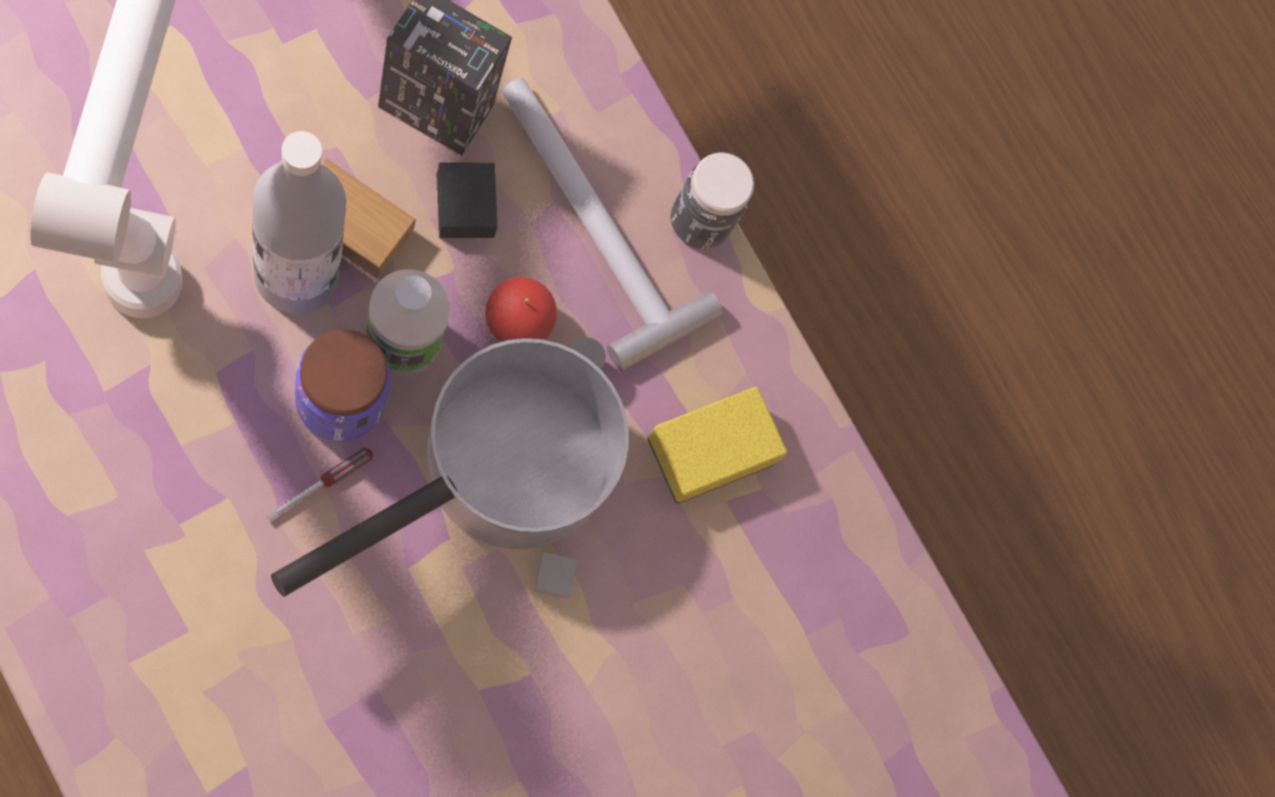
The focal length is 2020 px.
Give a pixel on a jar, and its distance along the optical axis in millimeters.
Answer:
(342, 385), 1709 millimeters

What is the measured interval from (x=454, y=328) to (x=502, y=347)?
0.344 feet

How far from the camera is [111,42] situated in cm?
144.1

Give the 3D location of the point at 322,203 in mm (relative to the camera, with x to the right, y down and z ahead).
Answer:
(-252, -156, 1616)

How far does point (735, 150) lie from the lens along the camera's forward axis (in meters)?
2.691

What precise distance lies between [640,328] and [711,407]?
10.1 cm

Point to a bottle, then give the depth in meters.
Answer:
(407,320), 1.712 meters

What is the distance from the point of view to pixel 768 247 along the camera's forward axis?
2663 millimetres

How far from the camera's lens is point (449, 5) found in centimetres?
175.5

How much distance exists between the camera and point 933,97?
2763mm

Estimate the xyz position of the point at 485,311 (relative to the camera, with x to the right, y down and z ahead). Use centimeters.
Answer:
(-13.7, -7.8, 181.6)

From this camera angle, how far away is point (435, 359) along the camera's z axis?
1.829m

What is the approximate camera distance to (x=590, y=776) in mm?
1758

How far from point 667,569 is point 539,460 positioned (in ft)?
0.496

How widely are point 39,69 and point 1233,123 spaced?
5.600 feet

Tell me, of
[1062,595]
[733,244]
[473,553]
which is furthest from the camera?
[1062,595]

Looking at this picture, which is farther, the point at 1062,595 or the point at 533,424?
the point at 1062,595

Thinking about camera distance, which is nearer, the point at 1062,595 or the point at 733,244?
the point at 733,244

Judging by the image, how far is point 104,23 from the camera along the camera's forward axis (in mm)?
1856
